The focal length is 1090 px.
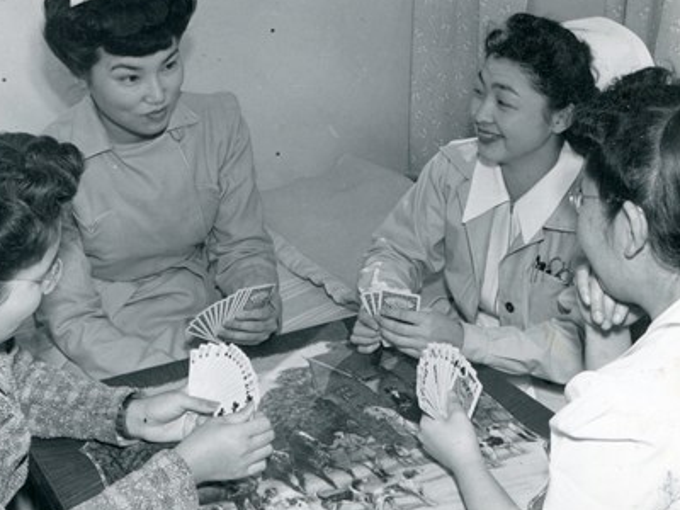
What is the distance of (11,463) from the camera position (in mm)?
1937

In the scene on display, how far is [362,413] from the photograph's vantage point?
84.9 inches

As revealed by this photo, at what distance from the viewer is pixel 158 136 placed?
3.06m

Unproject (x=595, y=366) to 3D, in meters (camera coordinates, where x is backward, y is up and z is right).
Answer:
(-2.34, -0.24, 0.55)

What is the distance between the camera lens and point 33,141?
6.23 feet

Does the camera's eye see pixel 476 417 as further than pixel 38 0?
No

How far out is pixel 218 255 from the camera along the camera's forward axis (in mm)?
3218

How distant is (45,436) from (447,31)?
262 cm

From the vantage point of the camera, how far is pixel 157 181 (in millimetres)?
3059

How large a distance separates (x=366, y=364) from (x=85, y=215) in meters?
1.04

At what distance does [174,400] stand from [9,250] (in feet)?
1.61

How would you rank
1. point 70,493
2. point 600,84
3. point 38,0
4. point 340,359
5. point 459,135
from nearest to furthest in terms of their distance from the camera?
point 70,493 → point 340,359 → point 600,84 → point 38,0 → point 459,135

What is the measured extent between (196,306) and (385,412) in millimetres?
1169

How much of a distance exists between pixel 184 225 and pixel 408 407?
47.0 inches

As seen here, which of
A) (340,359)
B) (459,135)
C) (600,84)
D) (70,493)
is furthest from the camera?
(459,135)

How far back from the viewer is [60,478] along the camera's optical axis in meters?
1.97

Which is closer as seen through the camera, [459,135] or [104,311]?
[104,311]

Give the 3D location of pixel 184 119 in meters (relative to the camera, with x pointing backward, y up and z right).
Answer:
(-3.09, 0.39, -0.44)

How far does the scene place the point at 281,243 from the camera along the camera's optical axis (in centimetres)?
393

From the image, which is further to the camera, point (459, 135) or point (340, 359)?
point (459, 135)

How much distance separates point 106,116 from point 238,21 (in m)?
1.21

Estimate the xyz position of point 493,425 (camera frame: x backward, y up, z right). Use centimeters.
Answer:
(-213, -33, 30)

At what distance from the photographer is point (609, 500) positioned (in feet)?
5.07
